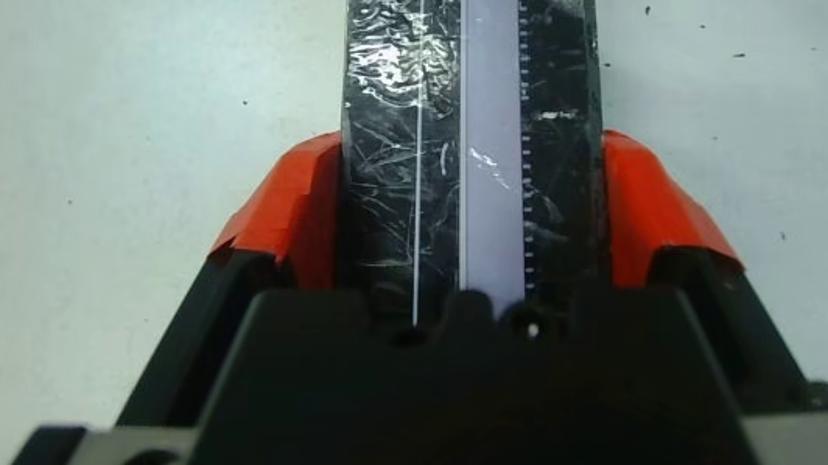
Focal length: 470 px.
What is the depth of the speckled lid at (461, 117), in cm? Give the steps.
Physical size ≈ 6.1 cm
Edges: (342, 121), (599, 114)
Size in the image = √((599 − 342)² + (121 − 114)²) = 257 px
Distance = focal length × physical size ÷ size in the image = 470 × 6.1 ÷ 257 = 11.2 cm
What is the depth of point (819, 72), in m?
0.166
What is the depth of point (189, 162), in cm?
15.4
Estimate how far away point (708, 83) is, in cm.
16.4
